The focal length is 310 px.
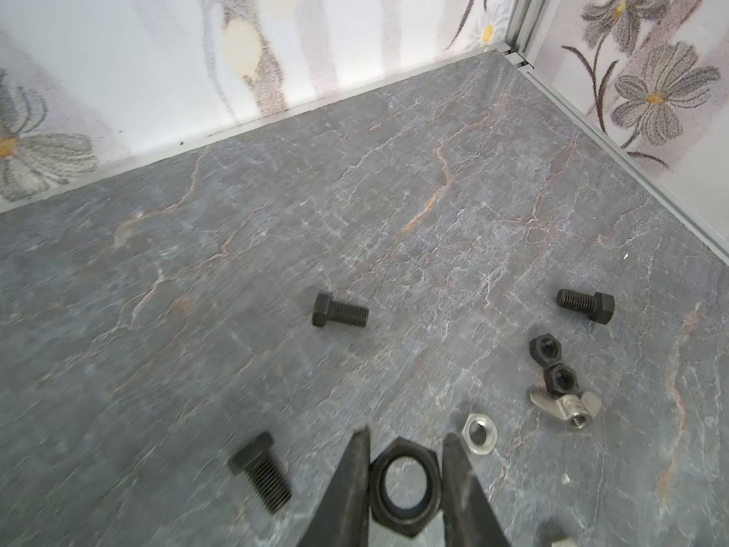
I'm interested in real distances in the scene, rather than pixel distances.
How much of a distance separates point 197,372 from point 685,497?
0.356m

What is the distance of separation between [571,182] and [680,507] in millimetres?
276

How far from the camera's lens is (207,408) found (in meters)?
0.231

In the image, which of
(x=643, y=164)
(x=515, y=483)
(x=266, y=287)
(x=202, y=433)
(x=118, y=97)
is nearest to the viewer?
(x=515, y=483)

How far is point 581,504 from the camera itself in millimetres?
196

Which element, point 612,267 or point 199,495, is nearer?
point 199,495

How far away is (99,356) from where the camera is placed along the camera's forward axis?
24.7 centimetres

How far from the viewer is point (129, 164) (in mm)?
321

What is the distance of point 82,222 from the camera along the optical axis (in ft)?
0.967

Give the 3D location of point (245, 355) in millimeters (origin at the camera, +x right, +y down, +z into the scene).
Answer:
(-85, 56, 245)

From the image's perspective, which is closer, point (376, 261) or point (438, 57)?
point (376, 261)

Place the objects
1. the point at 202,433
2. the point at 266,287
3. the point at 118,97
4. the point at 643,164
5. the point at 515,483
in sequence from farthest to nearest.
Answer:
the point at 643,164 > the point at 118,97 > the point at 266,287 > the point at 202,433 > the point at 515,483

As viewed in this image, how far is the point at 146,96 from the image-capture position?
0.315 meters

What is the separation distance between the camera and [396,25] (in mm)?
370

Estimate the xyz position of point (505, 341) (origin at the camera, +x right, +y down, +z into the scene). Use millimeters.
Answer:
(117, 52, 244)

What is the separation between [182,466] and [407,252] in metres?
0.211

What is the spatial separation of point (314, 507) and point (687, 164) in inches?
20.62

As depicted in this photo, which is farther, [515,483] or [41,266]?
[41,266]

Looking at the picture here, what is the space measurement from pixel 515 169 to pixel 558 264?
0.364ft

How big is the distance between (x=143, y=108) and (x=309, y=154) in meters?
0.153

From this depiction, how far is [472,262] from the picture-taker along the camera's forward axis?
274mm

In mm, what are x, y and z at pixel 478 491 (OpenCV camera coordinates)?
(26, 46, 68)

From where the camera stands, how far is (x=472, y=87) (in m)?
0.378
